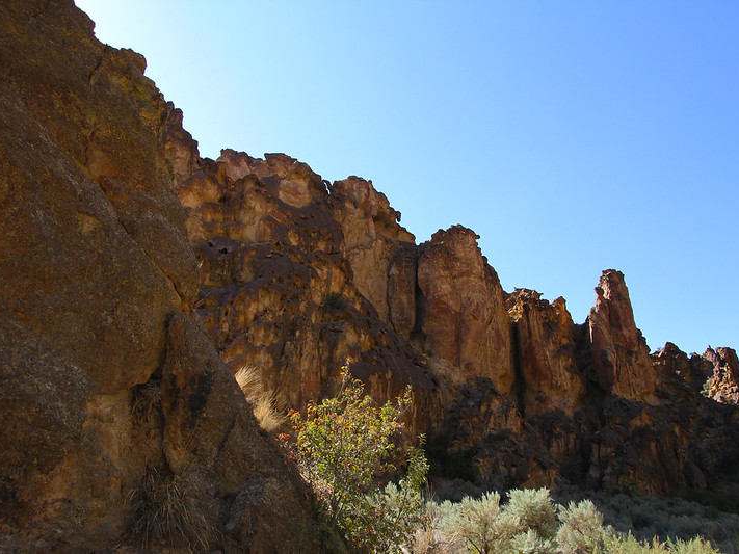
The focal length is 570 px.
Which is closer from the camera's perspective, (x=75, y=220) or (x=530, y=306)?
(x=75, y=220)

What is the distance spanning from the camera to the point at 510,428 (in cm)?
3332

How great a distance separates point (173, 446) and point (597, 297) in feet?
151

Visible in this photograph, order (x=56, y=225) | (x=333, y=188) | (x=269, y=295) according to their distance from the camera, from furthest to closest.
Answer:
(x=333, y=188), (x=269, y=295), (x=56, y=225)

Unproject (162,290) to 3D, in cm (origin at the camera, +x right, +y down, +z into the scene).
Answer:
(-253, 17, 696)

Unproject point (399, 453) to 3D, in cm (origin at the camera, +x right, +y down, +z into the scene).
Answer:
(127, 750, 2432)

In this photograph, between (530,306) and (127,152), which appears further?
(530,306)

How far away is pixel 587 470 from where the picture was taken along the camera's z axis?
118 feet

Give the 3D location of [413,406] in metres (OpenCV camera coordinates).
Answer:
(2.14, 6.38, 28.13)

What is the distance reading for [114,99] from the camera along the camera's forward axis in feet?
26.6

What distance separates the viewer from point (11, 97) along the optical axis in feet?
20.6

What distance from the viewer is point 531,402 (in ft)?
136

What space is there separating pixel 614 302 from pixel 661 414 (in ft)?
31.5

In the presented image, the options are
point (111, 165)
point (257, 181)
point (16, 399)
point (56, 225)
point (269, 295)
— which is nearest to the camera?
point (16, 399)

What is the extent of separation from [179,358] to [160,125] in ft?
17.5

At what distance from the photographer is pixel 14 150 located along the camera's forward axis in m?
5.70

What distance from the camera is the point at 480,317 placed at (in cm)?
3915

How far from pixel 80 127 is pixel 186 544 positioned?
5.25 m

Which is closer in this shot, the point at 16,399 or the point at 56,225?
the point at 16,399

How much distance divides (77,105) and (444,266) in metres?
34.2

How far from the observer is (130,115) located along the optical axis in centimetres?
822

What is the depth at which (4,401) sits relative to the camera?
187 inches

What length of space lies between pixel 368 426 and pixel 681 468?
36001 mm
